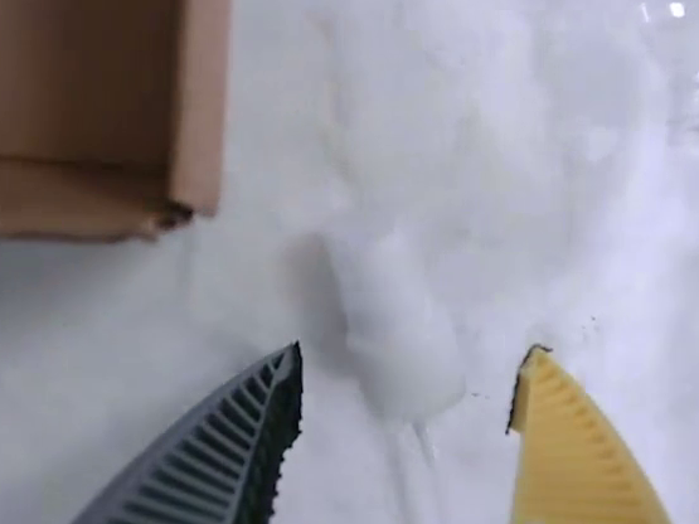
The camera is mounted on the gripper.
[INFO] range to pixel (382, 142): 13.4 cm.
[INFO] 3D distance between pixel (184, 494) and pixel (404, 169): 8.6 cm.
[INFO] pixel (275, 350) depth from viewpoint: 13.7 cm.
